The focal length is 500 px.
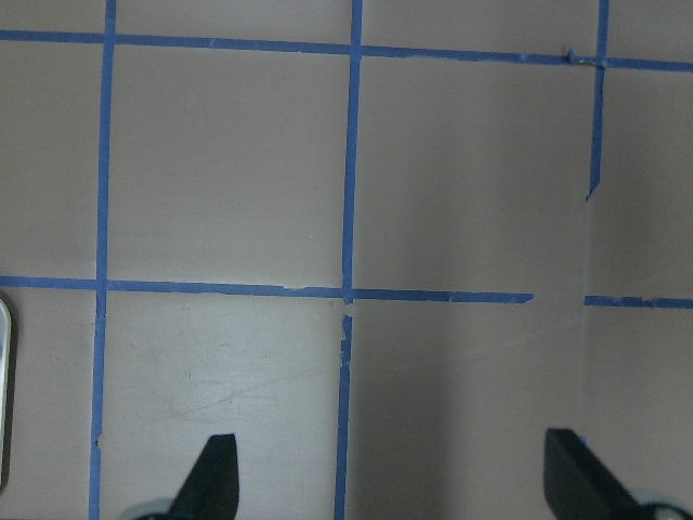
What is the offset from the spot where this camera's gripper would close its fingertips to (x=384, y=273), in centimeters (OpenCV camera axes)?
(2.3, -4.6, 33.9)

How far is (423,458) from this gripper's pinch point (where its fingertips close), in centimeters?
37.5

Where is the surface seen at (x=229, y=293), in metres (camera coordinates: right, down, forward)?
(-0.119, 0.031, 0.496)

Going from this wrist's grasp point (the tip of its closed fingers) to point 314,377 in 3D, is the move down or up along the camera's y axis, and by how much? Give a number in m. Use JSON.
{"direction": "down", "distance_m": 0.057}

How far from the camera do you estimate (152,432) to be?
0.49 m

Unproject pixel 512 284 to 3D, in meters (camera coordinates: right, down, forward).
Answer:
(0.164, 0.022, 0.503)

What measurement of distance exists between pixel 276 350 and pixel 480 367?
0.20 meters

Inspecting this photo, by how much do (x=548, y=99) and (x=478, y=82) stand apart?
7.3 cm

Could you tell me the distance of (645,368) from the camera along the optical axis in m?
0.51

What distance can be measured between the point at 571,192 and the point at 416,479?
32.7 centimetres

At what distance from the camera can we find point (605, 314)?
1.662 ft

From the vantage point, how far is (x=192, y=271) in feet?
1.62

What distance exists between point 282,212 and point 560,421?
1.148 ft

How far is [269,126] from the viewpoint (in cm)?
49.4

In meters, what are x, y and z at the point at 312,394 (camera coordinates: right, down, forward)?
(-0.037, 0.132, 0.499)

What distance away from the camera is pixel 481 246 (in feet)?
1.65

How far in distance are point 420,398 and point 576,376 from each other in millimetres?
159

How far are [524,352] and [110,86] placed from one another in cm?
48.6

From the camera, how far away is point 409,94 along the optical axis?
49.8 cm

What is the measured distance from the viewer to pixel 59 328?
0.49 m

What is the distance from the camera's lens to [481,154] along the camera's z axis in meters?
0.50

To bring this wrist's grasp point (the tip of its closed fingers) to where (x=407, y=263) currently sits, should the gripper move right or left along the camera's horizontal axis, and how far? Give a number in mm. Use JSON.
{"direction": "right", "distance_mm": 46}
